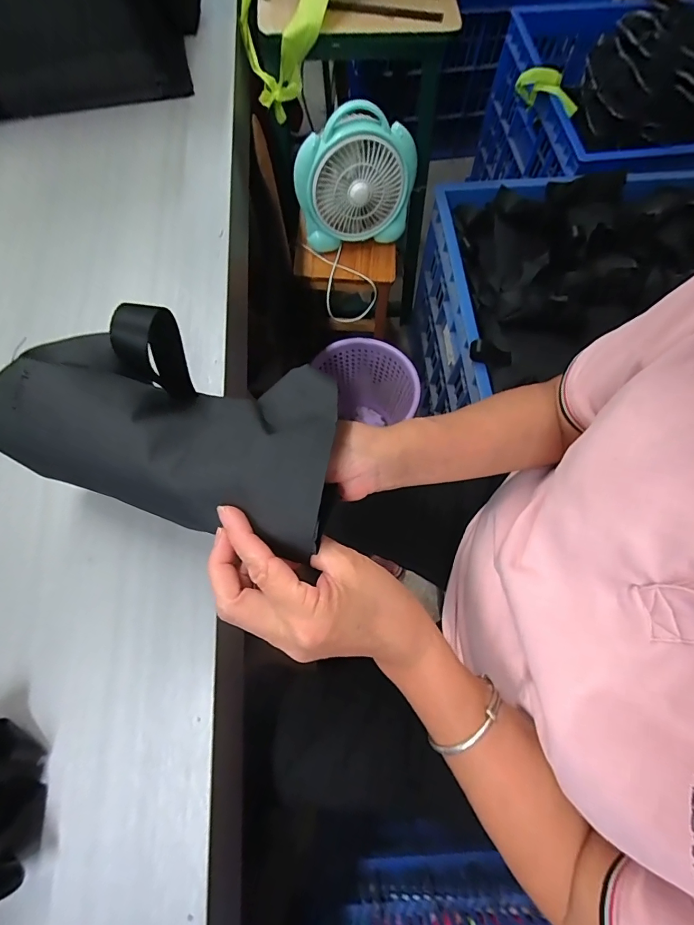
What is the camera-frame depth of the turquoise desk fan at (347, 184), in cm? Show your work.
Edge pixels: (358, 98), (358, 242)
Real size across the line of sight ≈ 28.4 cm
Apparent size = 242 - 98 = 144 px
Focal length ≈ 420 px
Distance from the camera = focal length · real size / apparent size = 420 · 28.4 / 144 = 82.8 cm
